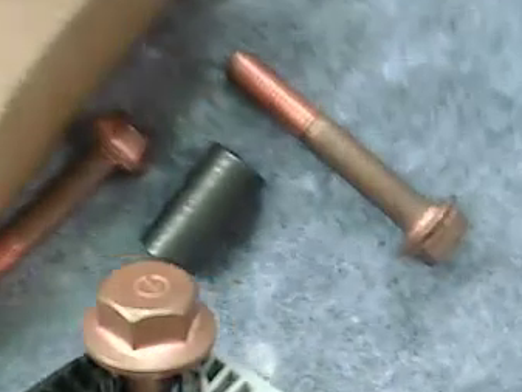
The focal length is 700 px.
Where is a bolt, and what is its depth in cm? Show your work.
Position in the image: (434, 226)
Edge pixels: (249, 95), (455, 246)
Span in pixels = sqrt((455 - 249)^2 + (246 - 95)^2) = 255 px
Physical span: about 6.6 cm
Depth = focal length * physical span / span in pixels = 700 * 6.6 / 255 = 18.1 cm
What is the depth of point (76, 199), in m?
0.196
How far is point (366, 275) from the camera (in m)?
0.192
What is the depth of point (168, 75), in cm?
19.5
